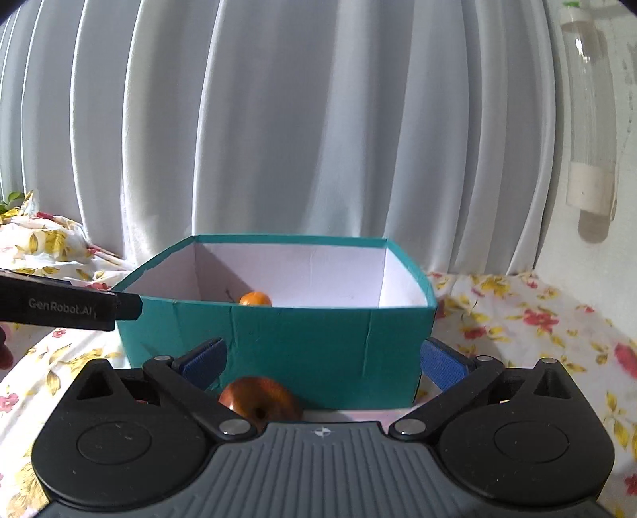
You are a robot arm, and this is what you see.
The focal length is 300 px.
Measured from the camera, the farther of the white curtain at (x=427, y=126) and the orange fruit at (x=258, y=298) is the white curtain.
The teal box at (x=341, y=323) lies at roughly 8.5 in from the camera.
